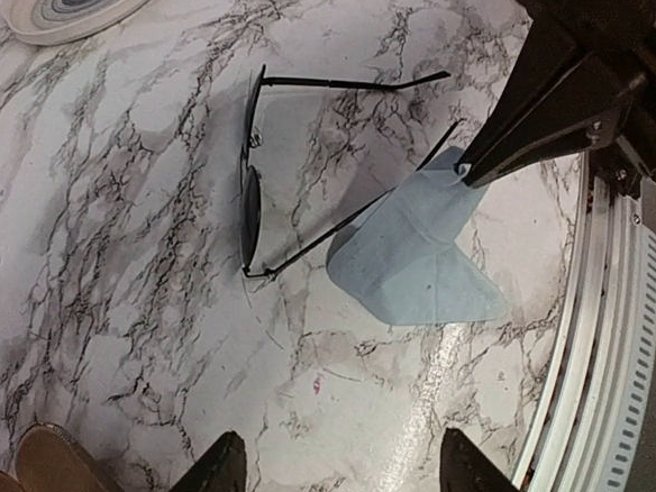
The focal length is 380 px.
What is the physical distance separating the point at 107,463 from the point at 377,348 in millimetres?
180

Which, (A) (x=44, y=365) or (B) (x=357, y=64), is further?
(B) (x=357, y=64)

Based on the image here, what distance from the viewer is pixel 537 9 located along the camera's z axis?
0.114 m

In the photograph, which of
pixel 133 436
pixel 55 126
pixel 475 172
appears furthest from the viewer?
pixel 55 126

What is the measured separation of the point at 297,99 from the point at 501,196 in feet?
0.564

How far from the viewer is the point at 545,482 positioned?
7.87 inches

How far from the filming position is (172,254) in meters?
0.222

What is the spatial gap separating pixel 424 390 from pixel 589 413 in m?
0.145

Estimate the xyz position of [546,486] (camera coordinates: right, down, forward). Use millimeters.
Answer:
(153, 169, 199)

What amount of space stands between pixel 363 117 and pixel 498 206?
0.121 metres

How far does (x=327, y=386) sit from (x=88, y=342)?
14.9 centimetres

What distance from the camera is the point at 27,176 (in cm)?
22.6

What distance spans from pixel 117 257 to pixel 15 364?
0.345 ft

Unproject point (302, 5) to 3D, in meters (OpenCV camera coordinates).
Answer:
(-0.026, -0.233, 0.318)

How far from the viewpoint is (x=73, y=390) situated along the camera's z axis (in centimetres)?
18.5

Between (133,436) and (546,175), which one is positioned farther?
(546,175)

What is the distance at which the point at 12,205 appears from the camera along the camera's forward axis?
0.217 meters

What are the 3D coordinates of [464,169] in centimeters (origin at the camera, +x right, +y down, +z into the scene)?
(5.8, -3.3, 15.2)

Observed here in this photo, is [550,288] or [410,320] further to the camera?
[550,288]

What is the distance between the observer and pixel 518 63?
0.403ft

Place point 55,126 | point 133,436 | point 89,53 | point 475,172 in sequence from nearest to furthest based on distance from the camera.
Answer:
point 475,172
point 133,436
point 55,126
point 89,53

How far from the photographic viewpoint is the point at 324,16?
314mm

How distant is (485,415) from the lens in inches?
8.32
